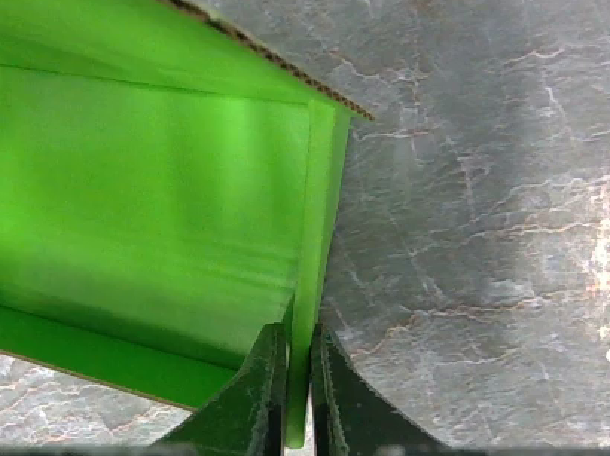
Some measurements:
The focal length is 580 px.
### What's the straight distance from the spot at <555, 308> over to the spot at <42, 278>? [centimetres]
~14.4 cm

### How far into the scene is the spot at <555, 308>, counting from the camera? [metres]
~0.136 m

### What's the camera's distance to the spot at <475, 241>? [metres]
~0.140 m

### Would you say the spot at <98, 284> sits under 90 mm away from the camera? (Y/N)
N

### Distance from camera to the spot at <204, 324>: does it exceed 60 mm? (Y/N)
Y

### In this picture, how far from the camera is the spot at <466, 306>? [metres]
~0.142 m

